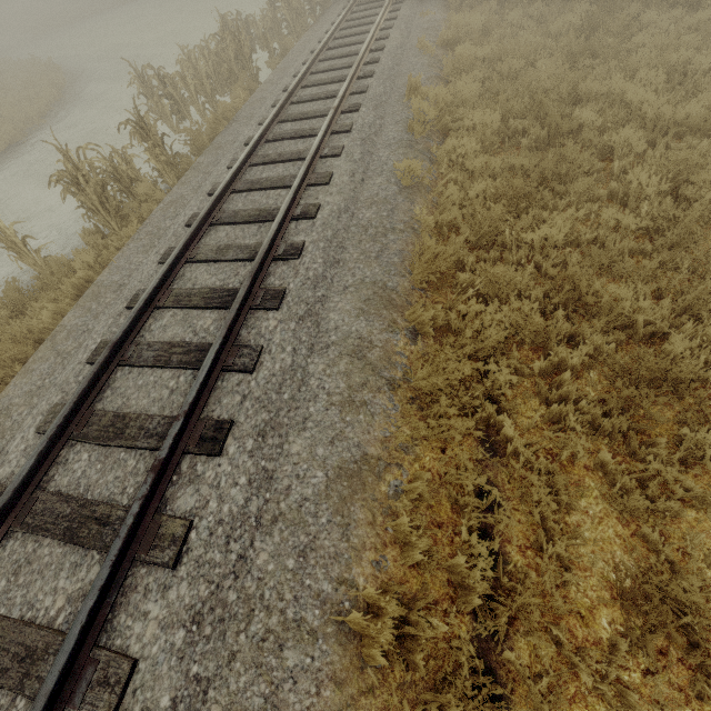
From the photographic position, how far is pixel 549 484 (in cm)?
337

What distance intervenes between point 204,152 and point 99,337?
19.6 feet

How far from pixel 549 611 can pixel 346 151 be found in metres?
7.53

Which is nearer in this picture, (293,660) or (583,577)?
(293,660)

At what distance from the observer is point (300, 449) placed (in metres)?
3.64

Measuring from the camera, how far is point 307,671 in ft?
8.57

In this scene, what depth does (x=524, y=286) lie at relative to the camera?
14.7 ft

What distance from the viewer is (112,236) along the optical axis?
24.8 ft

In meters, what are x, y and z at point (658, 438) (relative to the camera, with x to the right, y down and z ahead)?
(2.82, 0.77, 3.31)

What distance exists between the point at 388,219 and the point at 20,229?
35.6 ft

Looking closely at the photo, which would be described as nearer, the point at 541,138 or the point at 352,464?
the point at 352,464

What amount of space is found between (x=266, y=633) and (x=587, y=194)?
6.77 meters

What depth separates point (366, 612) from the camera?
2875 mm

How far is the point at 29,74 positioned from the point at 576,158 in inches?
1211

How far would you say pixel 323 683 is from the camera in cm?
258

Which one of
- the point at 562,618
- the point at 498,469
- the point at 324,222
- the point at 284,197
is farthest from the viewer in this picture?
the point at 284,197

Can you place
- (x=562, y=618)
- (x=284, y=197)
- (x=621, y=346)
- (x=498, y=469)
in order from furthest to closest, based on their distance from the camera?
1. (x=284, y=197)
2. (x=621, y=346)
3. (x=498, y=469)
4. (x=562, y=618)

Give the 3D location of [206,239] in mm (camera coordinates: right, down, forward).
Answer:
(-2545, -1977, 6055)

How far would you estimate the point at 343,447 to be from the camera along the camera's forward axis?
357cm

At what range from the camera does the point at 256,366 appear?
4.20 metres

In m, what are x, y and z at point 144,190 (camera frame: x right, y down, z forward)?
(-4.65, -3.65, 7.86)

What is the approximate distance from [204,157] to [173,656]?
945 cm

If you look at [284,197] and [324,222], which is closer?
[324,222]
